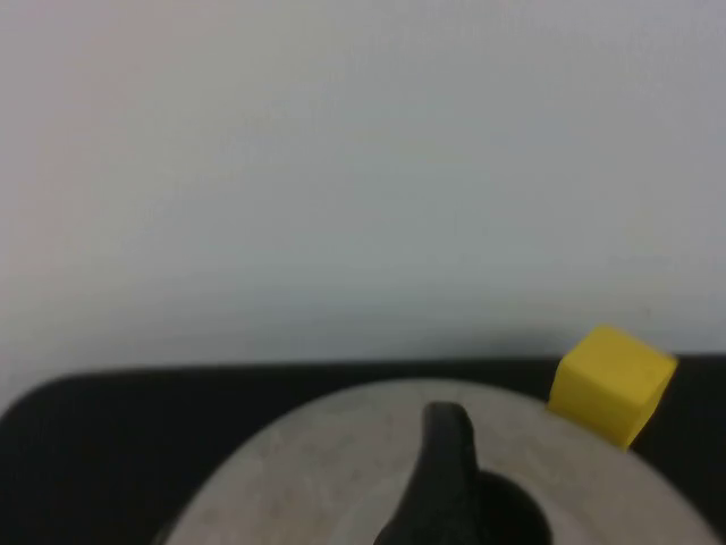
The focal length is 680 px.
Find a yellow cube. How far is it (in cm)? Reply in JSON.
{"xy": [608, 386], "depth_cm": 28.5}
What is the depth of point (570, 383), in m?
0.297
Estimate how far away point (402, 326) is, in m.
0.350
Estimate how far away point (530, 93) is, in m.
0.277
